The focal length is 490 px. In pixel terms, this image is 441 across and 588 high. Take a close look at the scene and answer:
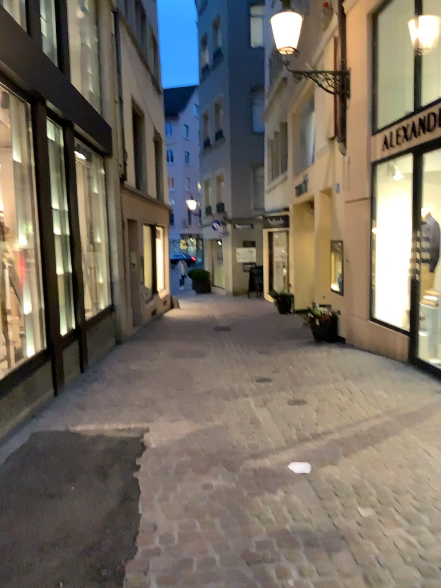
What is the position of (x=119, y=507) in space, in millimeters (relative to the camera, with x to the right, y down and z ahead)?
(-553, 1215, 2699)

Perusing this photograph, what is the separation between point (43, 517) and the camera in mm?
2607

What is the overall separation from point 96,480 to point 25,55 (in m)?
3.41

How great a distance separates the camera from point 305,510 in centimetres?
263

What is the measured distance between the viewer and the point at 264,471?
10.2 feet

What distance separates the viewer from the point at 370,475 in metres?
3.05

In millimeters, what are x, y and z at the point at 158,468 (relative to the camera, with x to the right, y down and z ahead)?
(-399, 1182, 3193)

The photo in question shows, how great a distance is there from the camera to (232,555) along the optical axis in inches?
88.4

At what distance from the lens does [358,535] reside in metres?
2.39

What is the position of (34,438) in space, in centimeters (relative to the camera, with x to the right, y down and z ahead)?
(-144, 117, 379)

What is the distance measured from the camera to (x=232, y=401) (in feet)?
15.5

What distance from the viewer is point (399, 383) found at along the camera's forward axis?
4945 millimetres

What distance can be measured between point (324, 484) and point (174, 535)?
3.26ft

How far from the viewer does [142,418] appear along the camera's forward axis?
169 inches

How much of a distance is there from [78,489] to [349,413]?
2.35m
